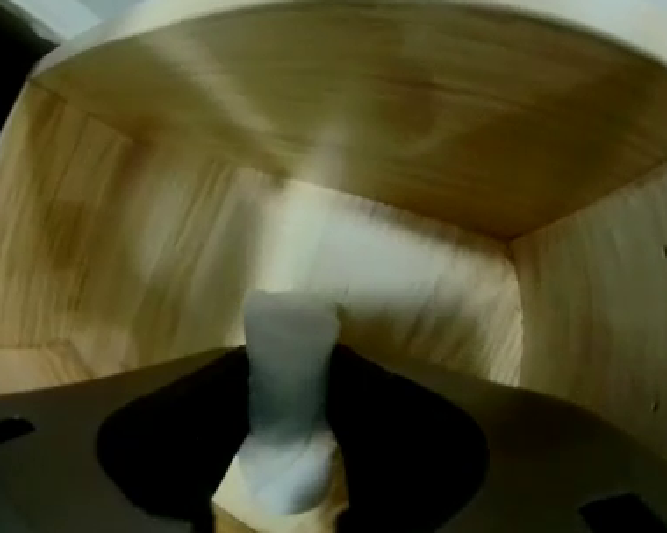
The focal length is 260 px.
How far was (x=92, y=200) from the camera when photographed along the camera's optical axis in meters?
0.151

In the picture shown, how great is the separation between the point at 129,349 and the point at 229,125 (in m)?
0.167

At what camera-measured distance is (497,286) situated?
10.8cm

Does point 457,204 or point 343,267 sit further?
point 343,267

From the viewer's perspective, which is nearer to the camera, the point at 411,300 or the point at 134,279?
the point at 411,300

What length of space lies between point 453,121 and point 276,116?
48 mm

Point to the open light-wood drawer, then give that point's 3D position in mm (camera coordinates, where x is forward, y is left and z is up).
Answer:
(171, 248), at (147, 101, 9)

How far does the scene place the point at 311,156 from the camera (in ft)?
0.304

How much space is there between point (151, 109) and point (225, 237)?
0.077 metres

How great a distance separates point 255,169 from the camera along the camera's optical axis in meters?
0.136

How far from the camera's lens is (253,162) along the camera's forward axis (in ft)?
0.401

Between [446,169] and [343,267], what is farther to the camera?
[343,267]

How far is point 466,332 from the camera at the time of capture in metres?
0.110

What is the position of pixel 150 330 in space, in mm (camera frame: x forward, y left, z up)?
(148, 116, -46)

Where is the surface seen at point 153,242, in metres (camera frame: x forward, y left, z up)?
(0.150, 0.118, 0.012)

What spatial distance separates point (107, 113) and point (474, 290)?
0.707ft

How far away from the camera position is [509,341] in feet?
0.345

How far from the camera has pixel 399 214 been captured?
121mm
